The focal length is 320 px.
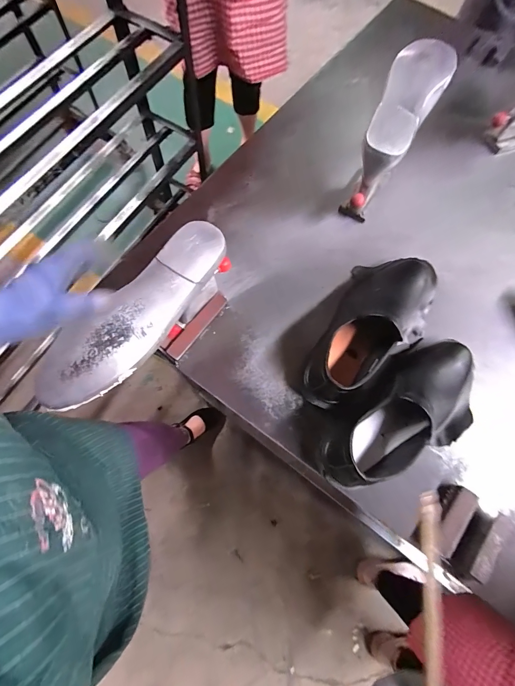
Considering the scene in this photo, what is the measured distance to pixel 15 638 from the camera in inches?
6.94

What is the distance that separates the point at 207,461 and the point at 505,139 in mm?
1254

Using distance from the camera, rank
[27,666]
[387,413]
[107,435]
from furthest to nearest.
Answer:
1. [107,435]
2. [387,413]
3. [27,666]

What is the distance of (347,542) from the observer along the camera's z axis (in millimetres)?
1133

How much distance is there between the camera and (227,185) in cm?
66.4

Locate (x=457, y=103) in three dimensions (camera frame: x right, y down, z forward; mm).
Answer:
(479, -574, 774)

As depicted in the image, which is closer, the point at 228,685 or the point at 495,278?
the point at 495,278

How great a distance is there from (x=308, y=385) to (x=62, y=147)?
675 millimetres

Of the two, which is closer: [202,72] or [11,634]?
[11,634]

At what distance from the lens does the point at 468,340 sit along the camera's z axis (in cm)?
59.1

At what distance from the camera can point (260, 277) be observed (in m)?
0.609

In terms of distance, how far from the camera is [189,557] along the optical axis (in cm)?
111.0

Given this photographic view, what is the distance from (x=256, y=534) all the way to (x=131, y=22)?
1.533 metres

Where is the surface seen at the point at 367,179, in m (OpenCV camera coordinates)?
(0.188, -0.280, 0.553)

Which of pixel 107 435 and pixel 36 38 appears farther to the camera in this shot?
pixel 36 38

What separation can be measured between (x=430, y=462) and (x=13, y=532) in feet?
1.819

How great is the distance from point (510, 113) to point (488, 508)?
771 millimetres

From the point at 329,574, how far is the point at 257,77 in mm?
1639

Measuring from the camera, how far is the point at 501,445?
1.761 ft

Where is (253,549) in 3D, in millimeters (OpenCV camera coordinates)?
(-15, 713, 1115)

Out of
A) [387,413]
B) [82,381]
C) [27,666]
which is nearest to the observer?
[27,666]

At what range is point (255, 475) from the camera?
3.978 feet

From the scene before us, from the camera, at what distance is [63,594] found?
22.9 cm
